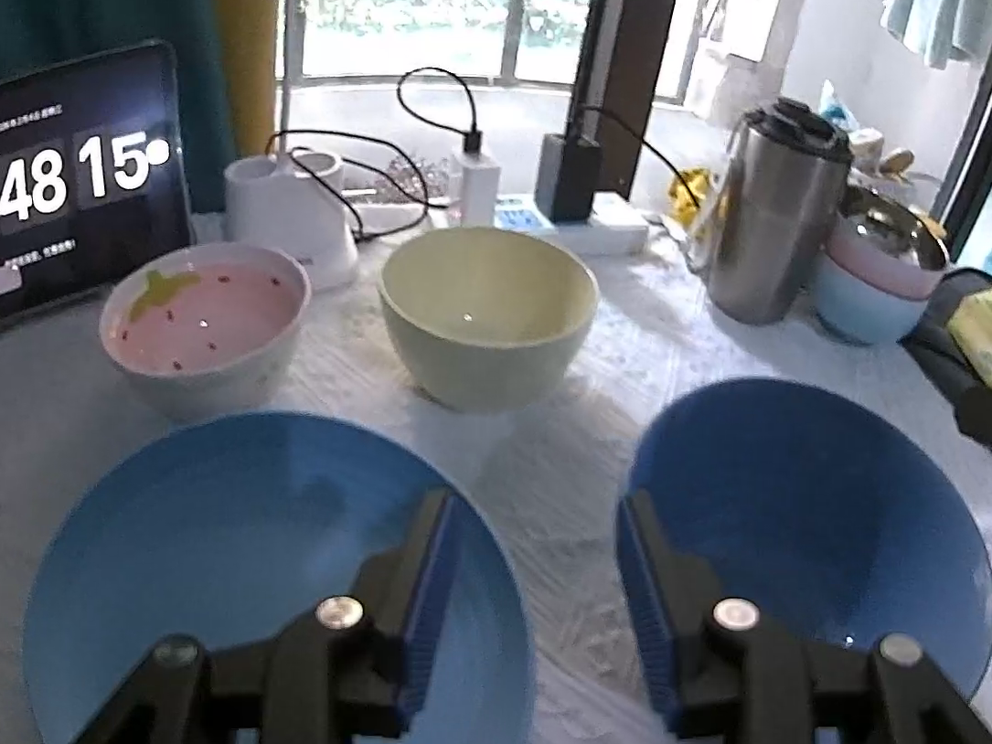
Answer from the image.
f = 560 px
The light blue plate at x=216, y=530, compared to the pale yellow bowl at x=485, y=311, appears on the left side in the image.
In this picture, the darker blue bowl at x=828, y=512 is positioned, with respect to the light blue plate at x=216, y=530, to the right.
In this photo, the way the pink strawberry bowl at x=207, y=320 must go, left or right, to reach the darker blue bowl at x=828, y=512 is right.
